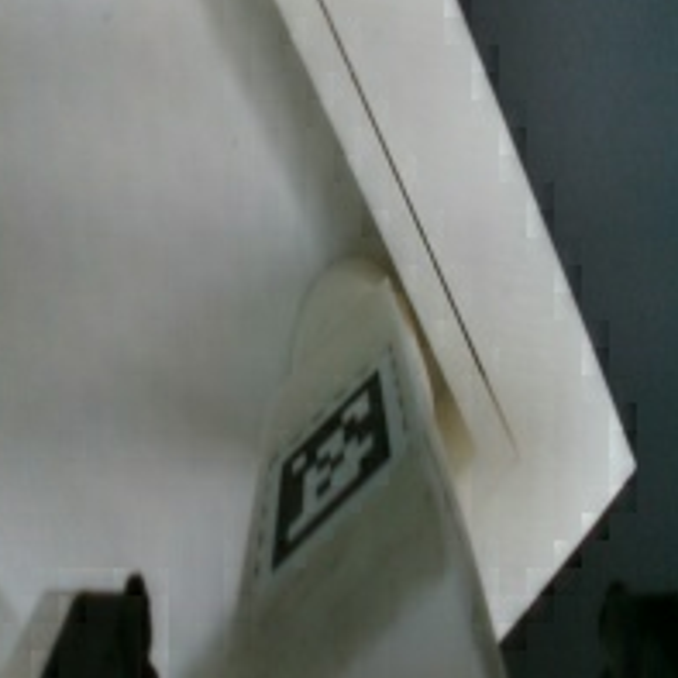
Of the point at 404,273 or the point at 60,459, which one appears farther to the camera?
the point at 60,459

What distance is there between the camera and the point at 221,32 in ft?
0.435

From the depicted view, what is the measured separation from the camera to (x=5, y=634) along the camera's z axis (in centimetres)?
15.9

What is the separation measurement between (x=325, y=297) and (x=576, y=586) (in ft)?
0.306

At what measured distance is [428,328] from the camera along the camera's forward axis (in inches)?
4.64

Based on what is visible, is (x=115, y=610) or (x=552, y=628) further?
(x=552, y=628)

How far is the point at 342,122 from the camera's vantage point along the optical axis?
110mm

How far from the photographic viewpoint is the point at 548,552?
12.8 centimetres

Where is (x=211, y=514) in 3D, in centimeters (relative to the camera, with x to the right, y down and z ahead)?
(-3.6, 2.8, 15.4)

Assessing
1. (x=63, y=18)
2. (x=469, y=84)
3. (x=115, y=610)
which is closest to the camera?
(x=115, y=610)

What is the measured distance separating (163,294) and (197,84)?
0.032 m

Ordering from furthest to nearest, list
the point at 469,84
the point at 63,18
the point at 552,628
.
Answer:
the point at 552,628 > the point at 63,18 > the point at 469,84

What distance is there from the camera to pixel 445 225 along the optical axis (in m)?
0.114

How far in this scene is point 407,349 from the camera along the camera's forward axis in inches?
3.75

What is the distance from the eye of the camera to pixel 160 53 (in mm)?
133

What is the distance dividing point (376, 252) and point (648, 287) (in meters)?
0.074

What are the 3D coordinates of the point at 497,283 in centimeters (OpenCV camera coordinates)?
(3.4, -0.7, 11.6)

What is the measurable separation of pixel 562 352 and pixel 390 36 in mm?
54

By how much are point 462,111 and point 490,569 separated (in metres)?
0.060

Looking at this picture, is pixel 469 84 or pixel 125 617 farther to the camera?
pixel 469 84

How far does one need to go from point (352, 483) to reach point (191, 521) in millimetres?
89

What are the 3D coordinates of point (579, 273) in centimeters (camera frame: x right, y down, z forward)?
(6.5, -1.0, 14.7)

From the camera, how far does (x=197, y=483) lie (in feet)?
0.501
